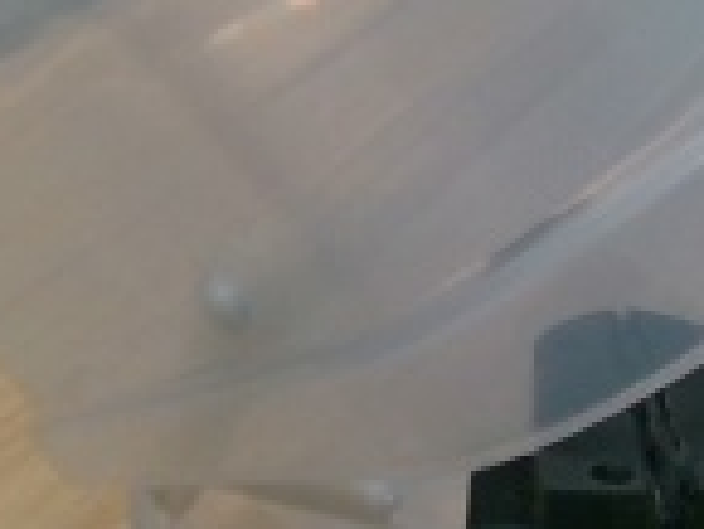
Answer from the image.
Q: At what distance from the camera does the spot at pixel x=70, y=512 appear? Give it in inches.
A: 13.3 in
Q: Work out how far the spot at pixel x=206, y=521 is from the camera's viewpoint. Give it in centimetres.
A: 32.7 cm
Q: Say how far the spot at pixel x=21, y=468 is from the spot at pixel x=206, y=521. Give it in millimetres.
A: 67 mm
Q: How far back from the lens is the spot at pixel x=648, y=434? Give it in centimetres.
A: 9.1 cm
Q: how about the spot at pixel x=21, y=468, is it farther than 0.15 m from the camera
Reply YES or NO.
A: YES
